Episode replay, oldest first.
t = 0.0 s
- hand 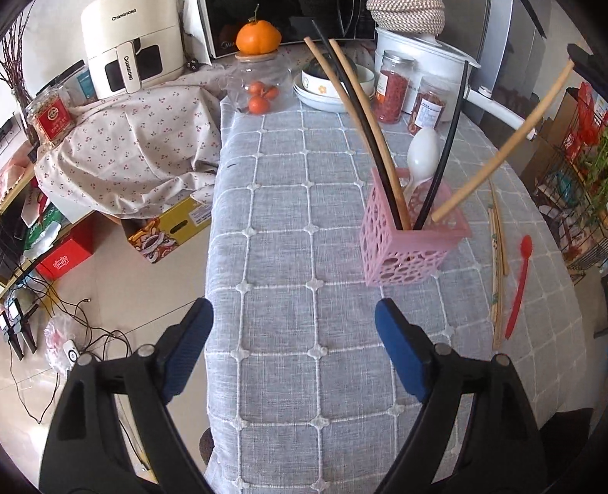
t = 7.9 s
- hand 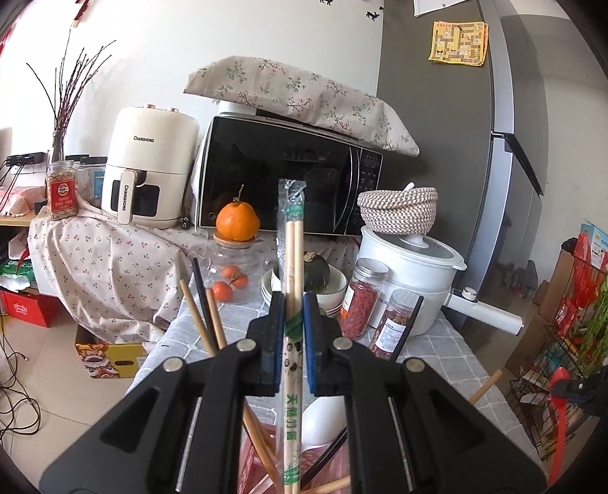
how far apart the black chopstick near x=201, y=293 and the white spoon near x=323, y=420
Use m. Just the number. 0.122
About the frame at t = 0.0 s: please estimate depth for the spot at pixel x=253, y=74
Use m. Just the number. 0.349
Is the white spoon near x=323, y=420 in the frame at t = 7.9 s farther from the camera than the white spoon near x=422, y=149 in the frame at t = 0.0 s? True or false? false
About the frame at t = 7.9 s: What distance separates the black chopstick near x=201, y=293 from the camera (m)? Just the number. 0.126
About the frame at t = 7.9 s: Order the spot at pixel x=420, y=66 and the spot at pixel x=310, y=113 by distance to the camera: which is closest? spot at pixel x=310, y=113
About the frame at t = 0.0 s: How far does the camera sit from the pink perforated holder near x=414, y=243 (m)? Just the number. 0.169
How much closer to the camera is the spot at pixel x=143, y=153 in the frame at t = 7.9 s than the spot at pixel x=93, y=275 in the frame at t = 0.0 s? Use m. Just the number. 0.154
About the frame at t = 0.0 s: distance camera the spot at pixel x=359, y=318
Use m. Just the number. 0.224
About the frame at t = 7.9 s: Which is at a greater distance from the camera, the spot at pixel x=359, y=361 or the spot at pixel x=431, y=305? spot at pixel x=431, y=305
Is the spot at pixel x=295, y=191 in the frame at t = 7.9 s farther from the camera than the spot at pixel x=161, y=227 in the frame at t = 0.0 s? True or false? false
